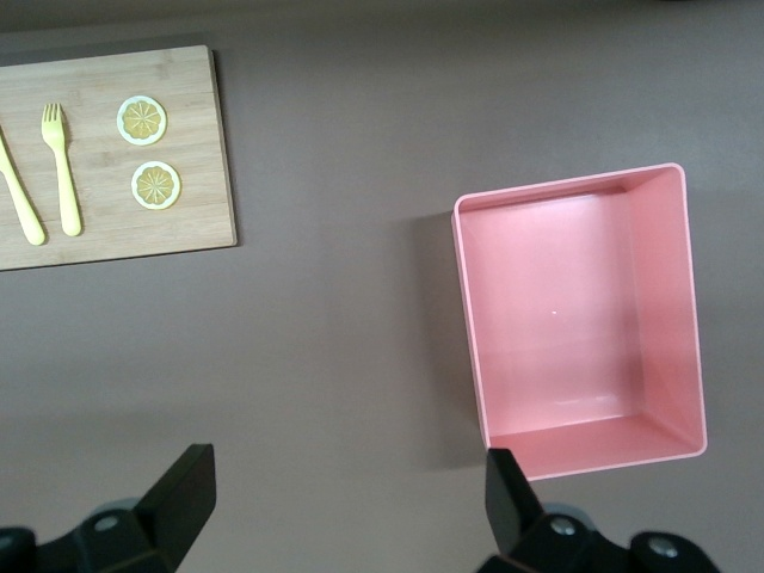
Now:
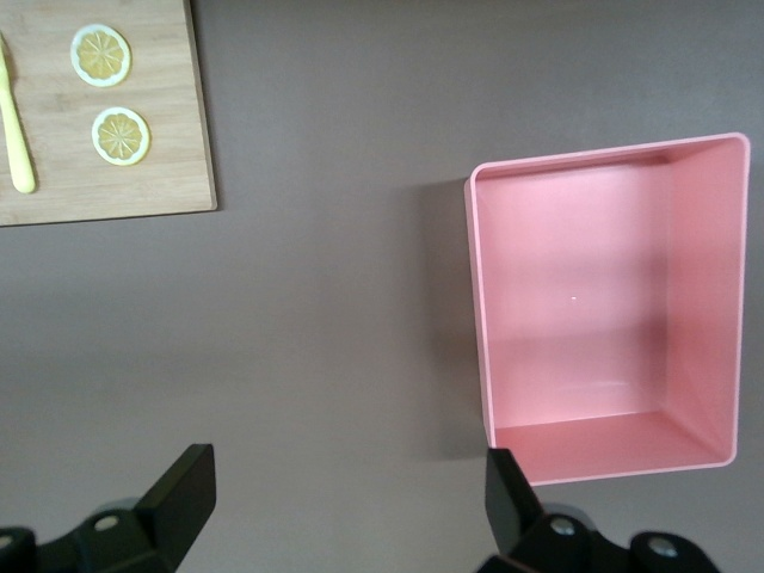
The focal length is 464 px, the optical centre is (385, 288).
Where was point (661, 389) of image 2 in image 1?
[641, 394]
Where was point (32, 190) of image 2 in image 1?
[78, 233]
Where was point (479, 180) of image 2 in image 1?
[462, 211]
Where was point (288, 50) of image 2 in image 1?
[297, 110]
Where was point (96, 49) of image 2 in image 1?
[138, 115]
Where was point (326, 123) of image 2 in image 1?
[330, 169]
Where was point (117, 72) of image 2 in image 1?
[155, 132]
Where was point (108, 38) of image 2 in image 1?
[148, 106]
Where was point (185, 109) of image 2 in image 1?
[211, 161]
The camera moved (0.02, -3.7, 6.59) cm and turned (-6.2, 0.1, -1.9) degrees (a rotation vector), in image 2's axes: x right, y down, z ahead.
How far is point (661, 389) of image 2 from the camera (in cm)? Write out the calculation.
In image 1: (641, 394)
Lens distortion: small
Without the rotation = (641, 394) rotated by (6.2, -0.1, 1.9) degrees = (632, 350)
Parallax in y = 350 - 389 = -39 px
Pixels from centre = 350 - 288 = 62 px
Depth = (focal length × move down - pixels from centre × move ahead) / parallax = (464 × (-3.7) - 62 × 6.59) / (-39) = (-1716.8 - 408.58) / (-39) = -2125.38 / (-39) = 54.5 cm
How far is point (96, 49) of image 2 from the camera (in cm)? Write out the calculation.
In image 1: (138, 115)
Lens distortion: small
Without the rotation = (138, 115) rotated by (6.2, -0.1, 1.9) degrees = (132, 46)
Parallax in x = 132 - 96 = 36 px
Pixels from centre = 132 - 385 = -253 px
Depth = (focal length × move right - pixels from centre × move ahead) / parallax = (464 × 0.02 - (-253) × 6.59) / 36 = (9.28 - (-1667.27)) / 36 = 1676.55 / 36 = 46.6 cm
